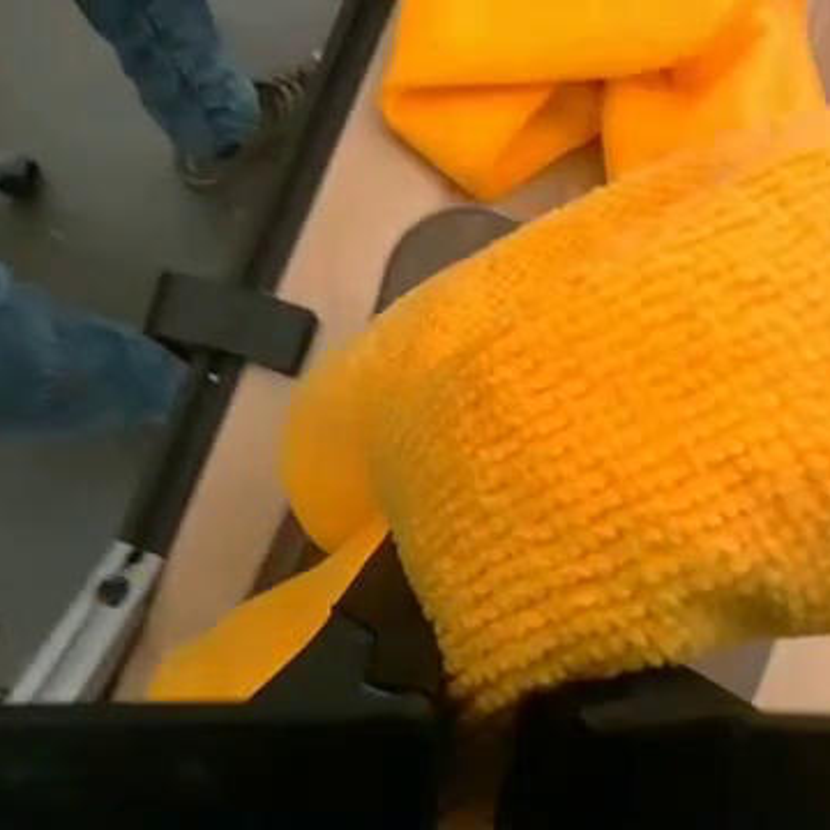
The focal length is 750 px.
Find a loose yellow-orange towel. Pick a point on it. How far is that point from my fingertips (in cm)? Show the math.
Where the fingertips would meet: pixel (458, 546), depth ≈ 10.9 cm
Loose yellow-orange towel: pixel (570, 84), depth ≈ 27.8 cm
Ahead = object depth - fingertip depth = 27.8 - 10.9 = 16.9 cm
Right of the fingertips ≈ 5.9 cm
Down from the fingertips ≈ -14.4 cm
Distance = sqrt(ahead^2 + right^2 + down^2) = sqrt(16.9^2 + 5.9^2 + (-14.4)^2) = 23.0 cm
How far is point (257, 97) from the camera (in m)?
0.979
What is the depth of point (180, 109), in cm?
89.4
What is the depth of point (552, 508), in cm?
7.0
